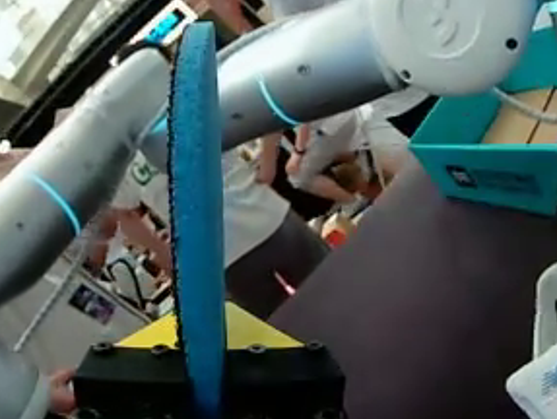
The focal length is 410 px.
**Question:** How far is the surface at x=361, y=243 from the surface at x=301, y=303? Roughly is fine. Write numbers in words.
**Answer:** nineteen centimetres

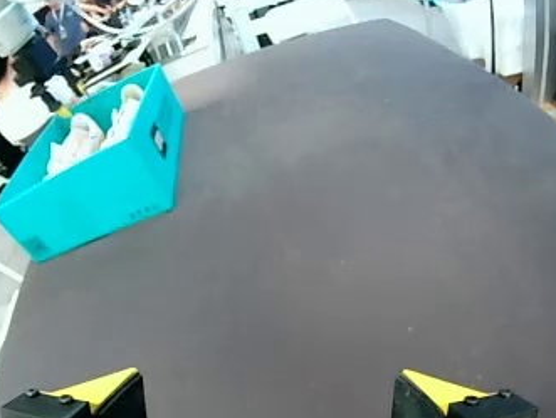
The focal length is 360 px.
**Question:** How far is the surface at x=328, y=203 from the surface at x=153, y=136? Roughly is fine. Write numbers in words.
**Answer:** thirty centimetres

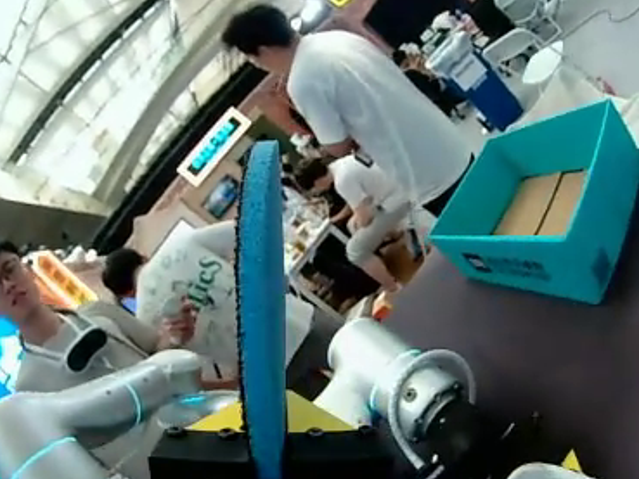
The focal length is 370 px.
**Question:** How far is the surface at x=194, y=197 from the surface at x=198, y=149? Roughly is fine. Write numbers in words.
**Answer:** one hundred five centimetres

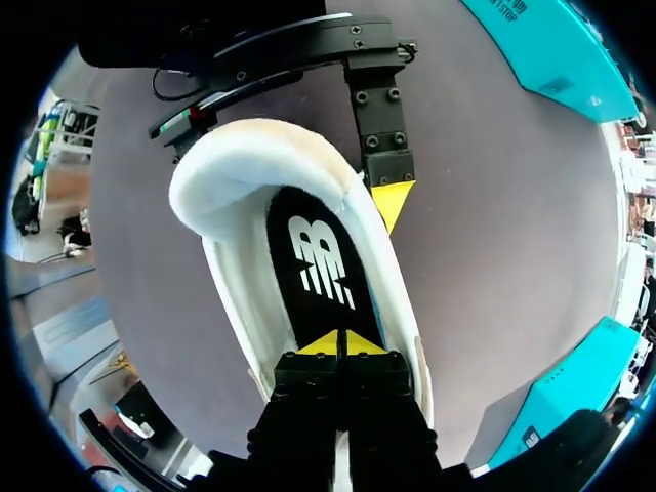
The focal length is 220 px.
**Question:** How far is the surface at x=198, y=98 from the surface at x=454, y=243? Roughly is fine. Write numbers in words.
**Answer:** nineteen centimetres

